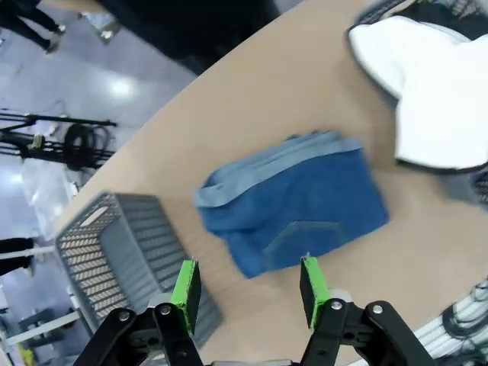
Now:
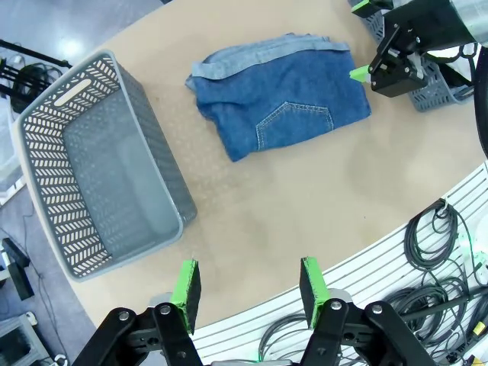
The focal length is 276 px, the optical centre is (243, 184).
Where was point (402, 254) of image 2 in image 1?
[440, 326]
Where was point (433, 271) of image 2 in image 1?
[472, 338]
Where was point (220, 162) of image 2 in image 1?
[237, 277]
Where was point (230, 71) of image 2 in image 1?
[231, 194]
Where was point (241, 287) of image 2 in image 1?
out of view
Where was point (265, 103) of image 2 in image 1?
[272, 224]
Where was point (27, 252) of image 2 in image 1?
hidden
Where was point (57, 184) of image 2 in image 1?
[99, 291]
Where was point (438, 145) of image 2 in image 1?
[473, 231]
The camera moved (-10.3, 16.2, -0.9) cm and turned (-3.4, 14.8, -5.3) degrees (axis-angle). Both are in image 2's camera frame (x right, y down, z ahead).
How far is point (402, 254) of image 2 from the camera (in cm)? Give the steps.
Same point in image 1: (440, 326)
Lens distortion: too large to triangulate
Estimated depth ≈ 58.6 cm
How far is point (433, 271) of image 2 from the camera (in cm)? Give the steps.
Same point in image 1: (472, 338)
Lens distortion: too large to triangulate
Estimated depth ≈ 57.9 cm
